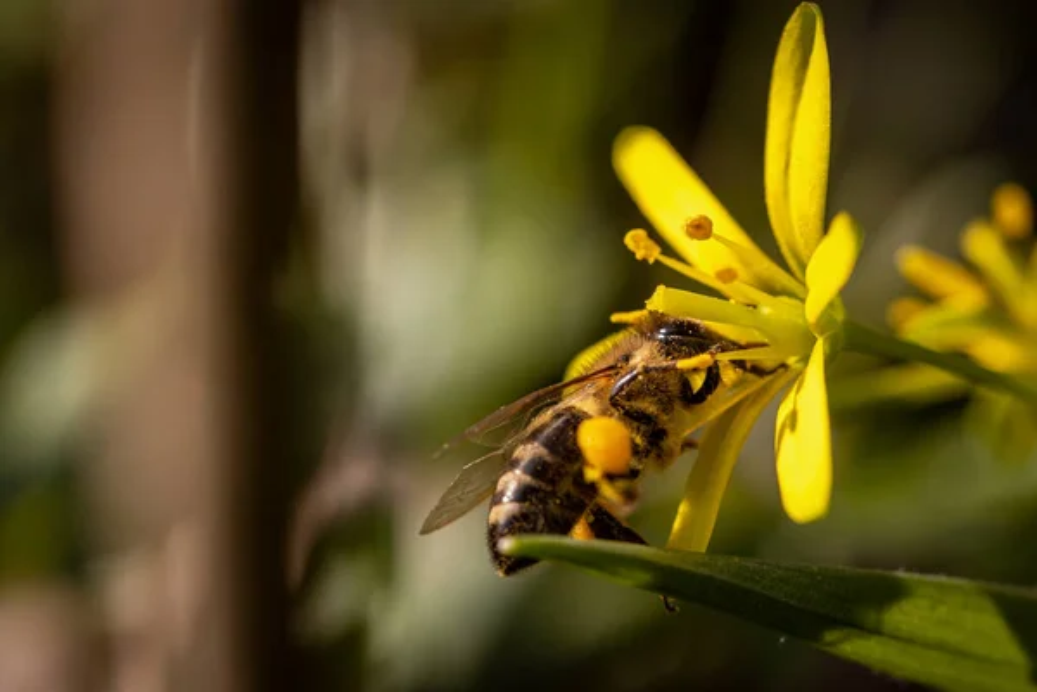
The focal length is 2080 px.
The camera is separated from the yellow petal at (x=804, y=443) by 7.0 cm.
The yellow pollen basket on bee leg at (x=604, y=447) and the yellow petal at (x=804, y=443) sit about 0.9 cm from each other.
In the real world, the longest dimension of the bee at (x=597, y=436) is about 1.3 cm.
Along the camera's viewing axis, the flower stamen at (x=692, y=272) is 8.2 cm out.
